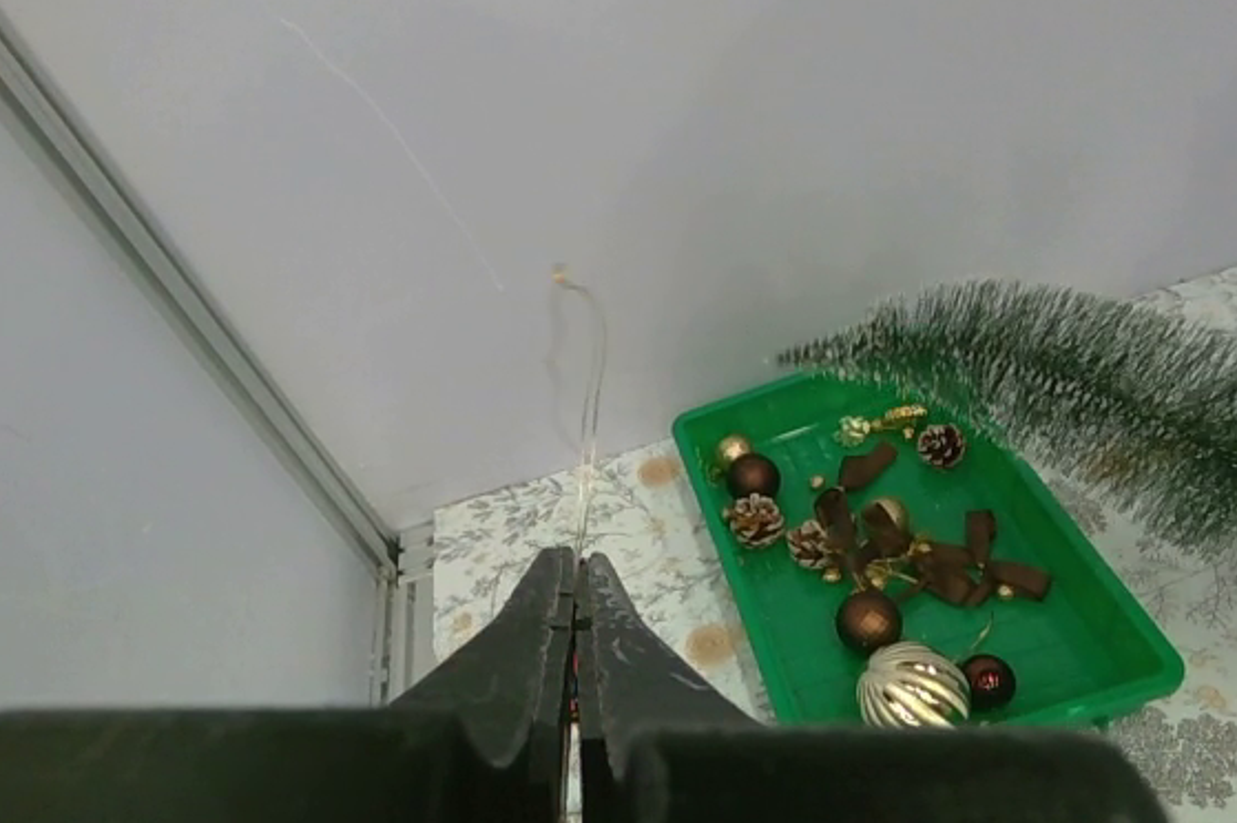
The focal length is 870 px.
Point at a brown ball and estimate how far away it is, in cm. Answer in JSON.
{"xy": [870, 618], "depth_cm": 62.9}
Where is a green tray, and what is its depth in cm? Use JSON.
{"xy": [1092, 658], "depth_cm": 59.9}
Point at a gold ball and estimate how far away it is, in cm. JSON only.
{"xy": [731, 448], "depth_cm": 79.2}
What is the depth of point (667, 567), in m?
0.77
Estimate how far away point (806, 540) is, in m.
0.70
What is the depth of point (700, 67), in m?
0.61
